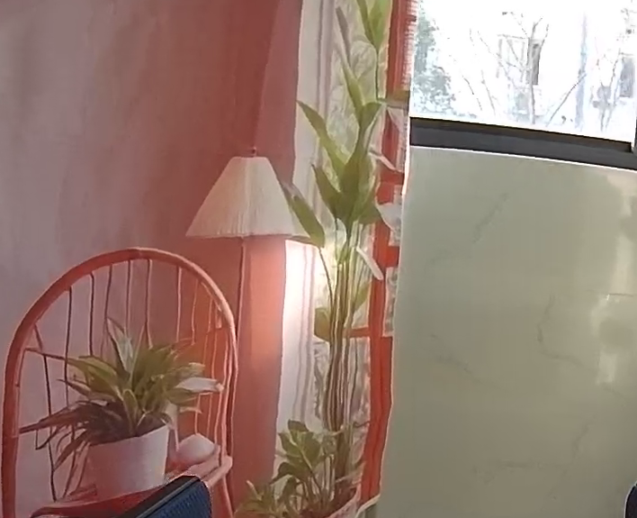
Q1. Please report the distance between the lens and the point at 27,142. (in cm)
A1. 70.5 centimetres.

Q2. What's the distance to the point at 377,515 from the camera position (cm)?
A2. 159.7 centimetres.

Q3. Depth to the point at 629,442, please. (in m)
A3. 1.541 metres.

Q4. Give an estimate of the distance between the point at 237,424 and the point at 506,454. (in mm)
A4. 815 millimetres.

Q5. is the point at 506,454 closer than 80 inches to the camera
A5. Yes.

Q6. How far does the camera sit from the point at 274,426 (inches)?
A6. 44.9 inches.

